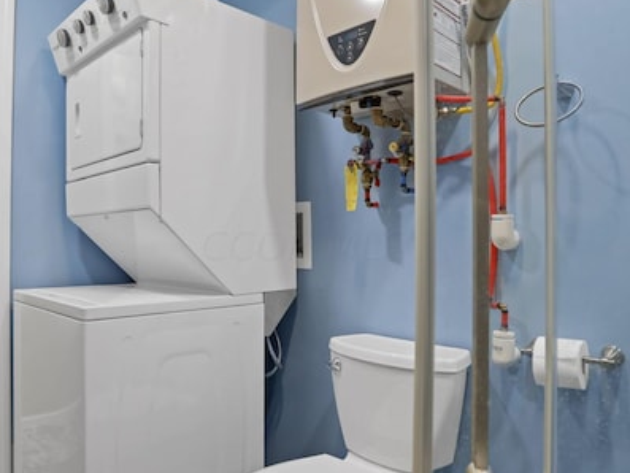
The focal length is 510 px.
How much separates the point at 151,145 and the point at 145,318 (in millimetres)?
547

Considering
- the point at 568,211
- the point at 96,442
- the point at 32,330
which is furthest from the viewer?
the point at 32,330

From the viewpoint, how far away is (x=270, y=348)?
2156 mm

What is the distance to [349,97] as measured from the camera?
154cm

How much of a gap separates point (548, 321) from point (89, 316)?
3.88 feet

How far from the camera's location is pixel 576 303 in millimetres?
1231

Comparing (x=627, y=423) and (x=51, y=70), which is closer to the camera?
(x=627, y=423)

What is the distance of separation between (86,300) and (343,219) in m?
0.93

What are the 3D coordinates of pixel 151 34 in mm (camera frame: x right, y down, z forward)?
(-521, -642, 1612)

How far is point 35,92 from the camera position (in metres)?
2.12

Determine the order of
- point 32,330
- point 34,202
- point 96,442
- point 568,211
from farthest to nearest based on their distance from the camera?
point 34,202
point 32,330
point 96,442
point 568,211

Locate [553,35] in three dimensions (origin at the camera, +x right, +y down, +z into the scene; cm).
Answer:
(45, -38, 97)

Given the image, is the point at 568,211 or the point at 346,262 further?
the point at 346,262

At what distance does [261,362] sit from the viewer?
1.87m

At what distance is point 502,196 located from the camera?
0.82 meters

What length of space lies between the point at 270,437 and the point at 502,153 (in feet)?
6.09

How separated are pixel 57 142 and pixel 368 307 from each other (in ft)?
4.97

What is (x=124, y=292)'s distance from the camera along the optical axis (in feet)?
6.16

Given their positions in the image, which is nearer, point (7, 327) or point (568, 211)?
point (568, 211)

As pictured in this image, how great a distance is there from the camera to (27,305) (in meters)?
1.83

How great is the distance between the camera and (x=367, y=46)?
1.45 metres

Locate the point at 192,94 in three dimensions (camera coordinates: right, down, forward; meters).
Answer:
(-0.41, -0.48, 1.71)

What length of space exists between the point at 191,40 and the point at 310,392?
54.6 inches
